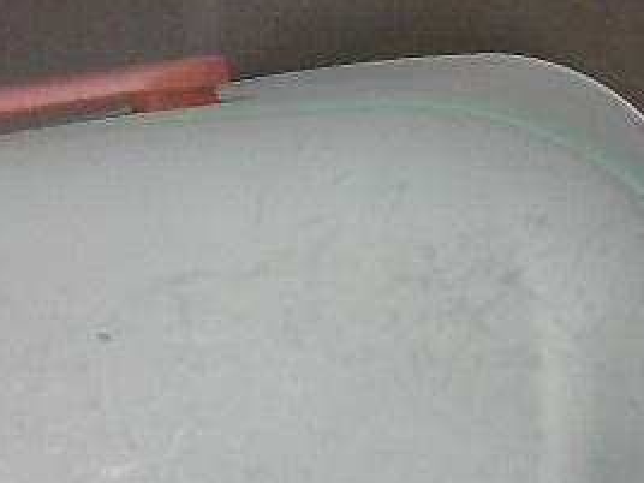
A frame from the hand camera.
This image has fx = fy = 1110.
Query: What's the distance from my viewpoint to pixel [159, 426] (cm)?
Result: 15.7 cm
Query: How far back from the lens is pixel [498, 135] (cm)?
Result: 15.4 cm
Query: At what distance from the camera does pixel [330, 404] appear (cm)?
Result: 15.0 cm
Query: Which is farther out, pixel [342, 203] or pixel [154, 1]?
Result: Pixel [154, 1]
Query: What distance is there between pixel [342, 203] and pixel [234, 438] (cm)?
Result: 3.5 cm
